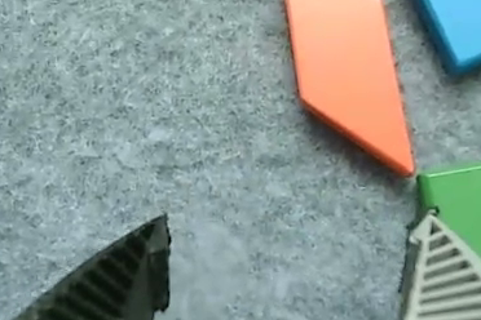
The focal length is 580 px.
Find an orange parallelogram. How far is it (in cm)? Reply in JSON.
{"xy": [338, 25], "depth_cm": 15.5}
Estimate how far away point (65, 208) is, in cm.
16.8
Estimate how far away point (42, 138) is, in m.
0.17
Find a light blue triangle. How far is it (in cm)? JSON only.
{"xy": [479, 21], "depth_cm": 14.9}
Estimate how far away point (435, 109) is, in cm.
15.5
